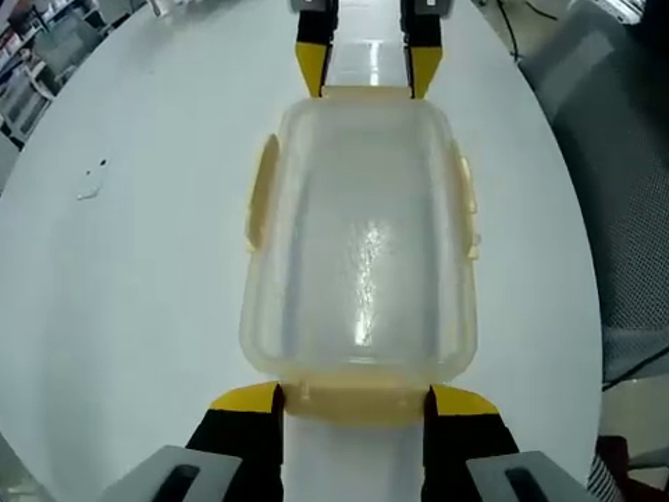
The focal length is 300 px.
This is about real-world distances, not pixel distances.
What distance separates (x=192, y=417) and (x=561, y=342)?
305 millimetres

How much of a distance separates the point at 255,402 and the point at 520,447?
0.669ft

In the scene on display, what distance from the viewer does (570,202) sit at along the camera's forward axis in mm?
222

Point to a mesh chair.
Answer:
(666, 184)

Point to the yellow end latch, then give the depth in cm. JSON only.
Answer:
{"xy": [355, 398], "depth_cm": 11.0}

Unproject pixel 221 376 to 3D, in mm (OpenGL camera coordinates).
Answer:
(-88, -95, -200)

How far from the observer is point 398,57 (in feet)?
1.031

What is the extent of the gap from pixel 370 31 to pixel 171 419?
1.728ft

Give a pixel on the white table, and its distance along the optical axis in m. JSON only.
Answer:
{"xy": [124, 266], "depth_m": 0.244}

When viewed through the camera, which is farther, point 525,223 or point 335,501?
point 525,223

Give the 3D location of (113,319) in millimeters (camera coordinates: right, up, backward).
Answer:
(-220, -67, -225)

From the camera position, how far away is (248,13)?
42.8cm

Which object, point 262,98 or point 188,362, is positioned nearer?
point 188,362

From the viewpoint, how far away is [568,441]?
0.146 meters

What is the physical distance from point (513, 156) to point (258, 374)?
0.998 feet

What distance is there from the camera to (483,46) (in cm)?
32.4

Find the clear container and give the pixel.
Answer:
(360,253)

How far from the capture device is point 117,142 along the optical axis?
12.62 inches

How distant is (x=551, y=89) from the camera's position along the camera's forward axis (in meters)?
0.285

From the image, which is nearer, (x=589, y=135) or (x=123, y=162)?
(x=589, y=135)

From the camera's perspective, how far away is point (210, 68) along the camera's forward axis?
1.149ft
